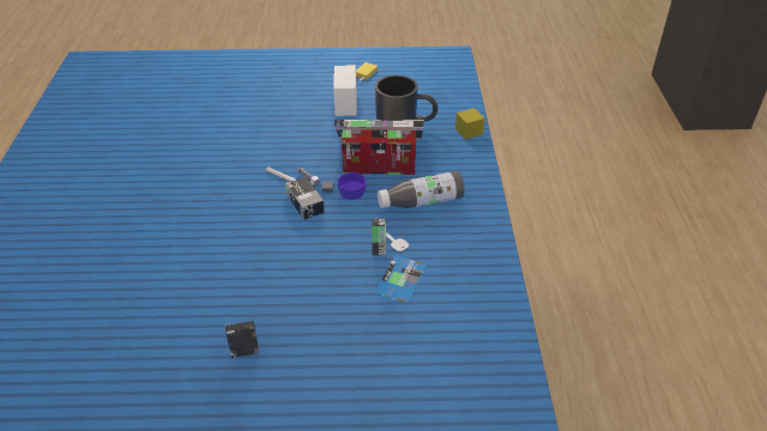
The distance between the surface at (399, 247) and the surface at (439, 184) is 5 inches.
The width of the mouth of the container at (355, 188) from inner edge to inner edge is 2 inches.
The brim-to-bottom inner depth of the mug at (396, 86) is 3 inches.
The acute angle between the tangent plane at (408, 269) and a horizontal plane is 0 deg.
